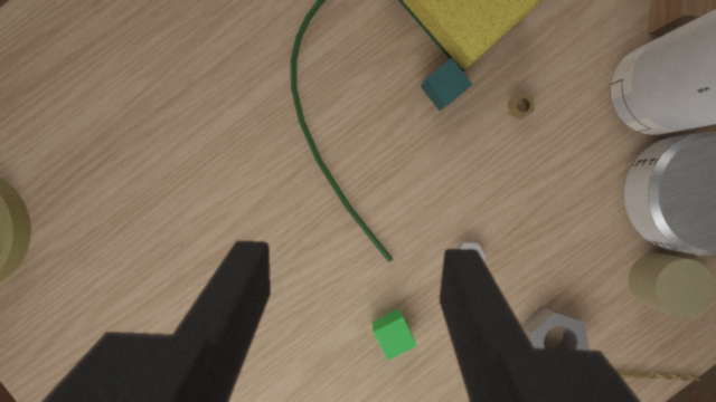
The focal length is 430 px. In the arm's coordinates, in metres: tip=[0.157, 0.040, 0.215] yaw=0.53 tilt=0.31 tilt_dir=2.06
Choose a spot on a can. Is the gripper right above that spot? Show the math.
Can: at (675, 193)
Spot straight below the gripper: (354, 230)
Gap right in the image ≈ 0.215 m
Gap up in the image ≈ 0.036 m
Image right, in the arm's axes = (cos(yaw), sin(yaw)) = (cos(0.53), sin(0.53)) = (0.863, 0.506)
Image up, in the arm's axes = (-sin(yaw), cos(yaw)) = (-0.506, 0.863)
Move = gap right · image right + gap up · image up = 0.215 · (0.863, 0.506) + 0.036 · (-0.506, 0.863) = (0.167, 0.140) m
New position = tip + move = (0.157, 0.040) + (0.167, 0.140) = (0.324, 0.180) m
Distance to move = √(0.167² + 0.140²) = 0.218 m
Lined up (within 0.02 m)? 0.218 ≥ 0.02, so no
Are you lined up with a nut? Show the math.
Nut: at (550, 319)
Spot straight below the gripper: (354, 230)
Gap right in the image ≈ 0.142 m
Gap up in the image ≈ -0.056 m
Image right, in the arm's axes = (cos(yaw), sin(yaw)) = (cos(0.53), sin(0.53)) = (0.863, 0.506)
Image up, in the arm's axes = (-sin(yaw), cos(yaw)) = (-0.506, 0.863)
Move = gap right · image right + gap up · image up = 0.142 · (0.863, 0.506) + (-0.056) · (-0.506, 0.863) = (0.151, 0.024) m
New position = tip + move = (0.157, 0.040) + (0.151, 0.024) = (0.308, 0.064) m
Distance to move = √(0.151² + 0.024²) = 0.153 m
Lined up (within 0.02 m)? 0.153 ≥ 0.02, so no
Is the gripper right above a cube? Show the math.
Cube: at (393, 334)
Spot straight below the gripper: (354, 230)
Gap right in the image ≈ 0.030 m
Gap up in the image ≈ -0.070 m
Image right, in the arm's axes = (cos(yaw), sin(yaw)) = (cos(0.53), sin(0.53)) = (0.863, 0.506)
Image up, in the arm's axes = (-sin(yaw), cos(yaw)) = (-0.506, 0.863)
Move = gap right · image right + gap up · image up = 0.030 · (0.863, 0.506) + (-0.070) · (-0.506, 0.863) = (0.061, -0.045) m
New position = tip + move = (0.157, 0.040) + (0.061, -0.045) = (0.218, -0.005) m
Distance to move = √(0.061² + (-0.045)²) = 0.076 m
Lined up (within 0.02 m)? 0.076 ≥ 0.02, so no
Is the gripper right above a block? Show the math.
Block: at (445, 84)
Spot straight below the gripper: (354, 230)
Gap right in the image ≈ 0.059 m
Gap up in the image ≈ 0.107 m
Image right, in the arm's axes = (cos(yaw), sin(yaw)) = (cos(0.53), sin(0.53)) = (0.863, 0.506)
Image up, in the arm's axes = (-sin(yaw), cos(yaw)) = (-0.506, 0.863)
Move = gap right · image right + gap up · image up = 0.059 · (0.863, 0.506) + 0.107 · (-0.506, 0.863) = (-0.003, 0.122) m
New position = tip + move = (0.157, 0.040) + (-0.003, 0.122) = (0.154, 0.162) m
Distance to move = √((-0.003)² + 0.122²) = 0.122 m
Lined up (within 0.02 m)? 0.122 ≥ 0.02, so no
